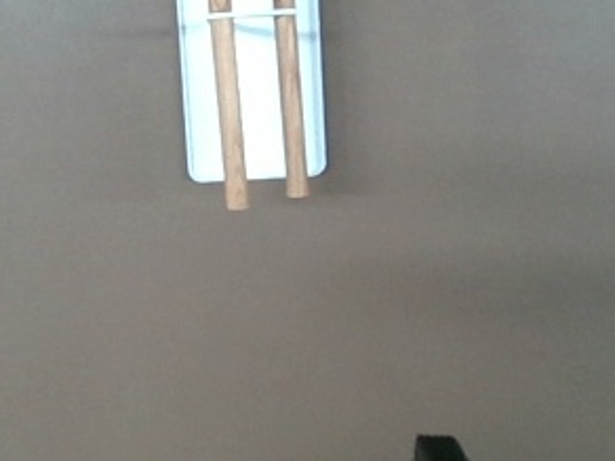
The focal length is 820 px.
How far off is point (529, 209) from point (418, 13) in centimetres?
17.5

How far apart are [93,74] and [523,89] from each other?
1.081 ft

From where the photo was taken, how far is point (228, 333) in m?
0.66

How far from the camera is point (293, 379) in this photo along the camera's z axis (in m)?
0.67

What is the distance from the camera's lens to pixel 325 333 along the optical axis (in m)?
0.67

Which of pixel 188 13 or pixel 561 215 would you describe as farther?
pixel 561 215

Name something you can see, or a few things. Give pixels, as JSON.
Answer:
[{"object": "rack", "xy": [251, 19]}]

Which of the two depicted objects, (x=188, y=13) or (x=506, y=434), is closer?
(x=188, y=13)

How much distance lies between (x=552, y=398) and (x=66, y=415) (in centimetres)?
39.5

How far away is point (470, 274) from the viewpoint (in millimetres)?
662

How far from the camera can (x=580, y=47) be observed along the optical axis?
63.0cm

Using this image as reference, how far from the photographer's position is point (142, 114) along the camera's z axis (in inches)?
24.46

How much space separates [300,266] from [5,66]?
27.9 cm

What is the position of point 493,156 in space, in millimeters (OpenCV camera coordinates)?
(142, -58, 644)

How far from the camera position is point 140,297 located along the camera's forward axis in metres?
0.65

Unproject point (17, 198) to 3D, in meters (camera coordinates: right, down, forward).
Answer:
(-0.230, -0.025, 0.628)

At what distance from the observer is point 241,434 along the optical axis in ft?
2.23

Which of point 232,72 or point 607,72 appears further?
point 607,72
